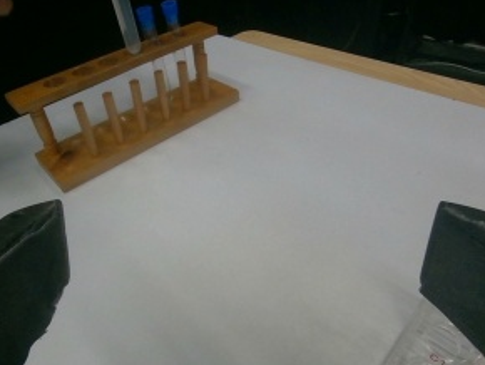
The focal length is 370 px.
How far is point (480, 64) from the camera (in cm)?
174.0
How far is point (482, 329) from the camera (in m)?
0.070
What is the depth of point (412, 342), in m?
0.221
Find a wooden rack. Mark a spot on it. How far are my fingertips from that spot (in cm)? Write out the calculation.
Where the fingertips would meet: at (235, 215), depth ≈ 11.2 cm
Wooden rack: at (76, 158), depth ≈ 37.2 cm
Ahead = object depth - fingertip depth = 37.2 - 11.2 = 26.0 cm
Right of the fingertips ≈ -14.3 cm
Down from the fingertips ≈ -4.3 cm
Straight-line distance = √(ahead² + right² + down²) = √(26.0² + (-14.3)² + (-4.3)²) = 30.0 cm
